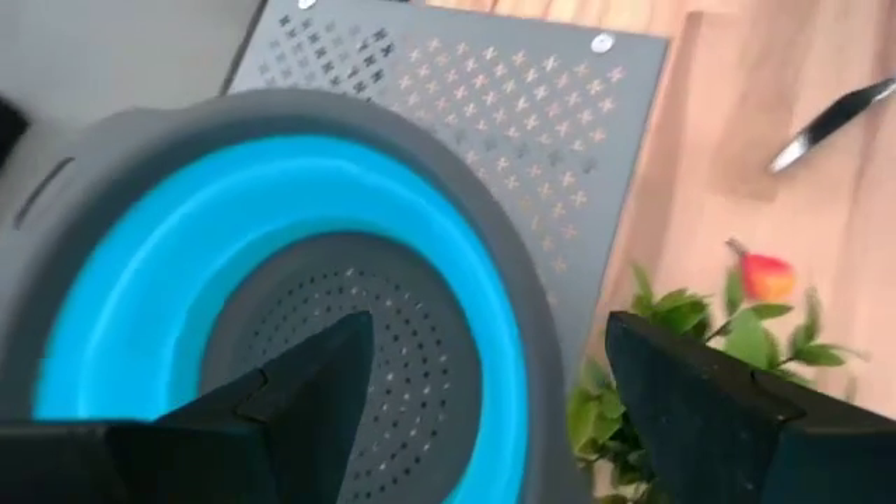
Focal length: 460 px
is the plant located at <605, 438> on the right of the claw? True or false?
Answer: true
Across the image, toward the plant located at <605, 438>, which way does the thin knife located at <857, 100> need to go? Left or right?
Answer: left
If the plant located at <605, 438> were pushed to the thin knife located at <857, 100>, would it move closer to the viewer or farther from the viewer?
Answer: farther
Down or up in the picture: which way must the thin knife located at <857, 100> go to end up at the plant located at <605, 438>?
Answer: down
